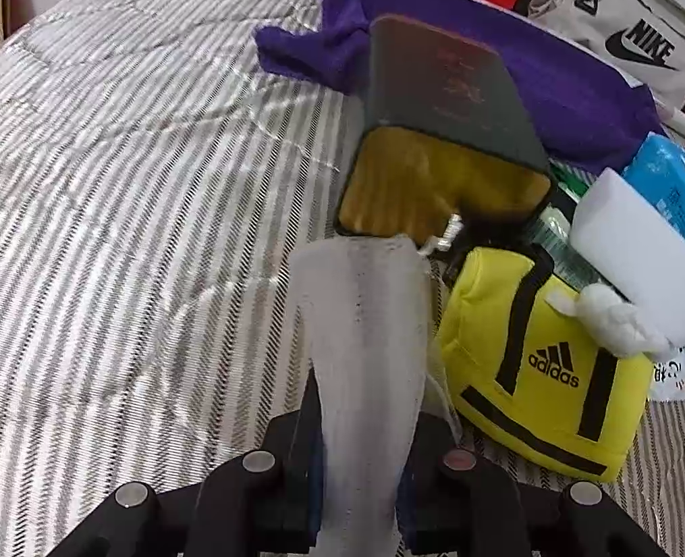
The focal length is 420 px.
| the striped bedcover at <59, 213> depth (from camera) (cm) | 16 |
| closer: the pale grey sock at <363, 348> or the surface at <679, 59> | pale grey sock at <363, 348> |
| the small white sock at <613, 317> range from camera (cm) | 13 |
